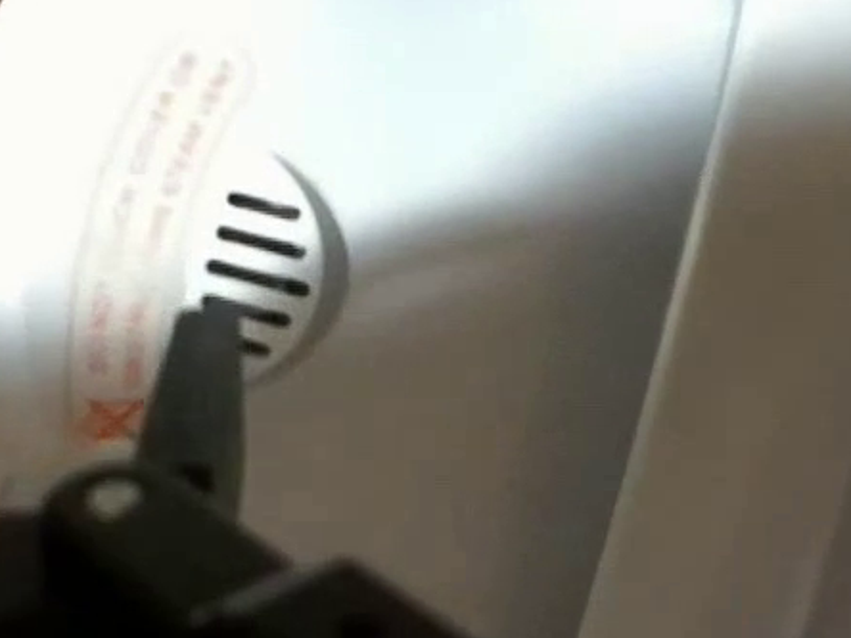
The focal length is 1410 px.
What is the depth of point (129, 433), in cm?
22.9
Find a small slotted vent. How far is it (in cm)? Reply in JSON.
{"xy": [253, 244], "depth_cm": 22.5}
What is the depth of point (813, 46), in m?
0.189
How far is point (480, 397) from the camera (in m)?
0.231
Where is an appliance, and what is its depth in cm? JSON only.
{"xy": [696, 4], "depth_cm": 21.7}
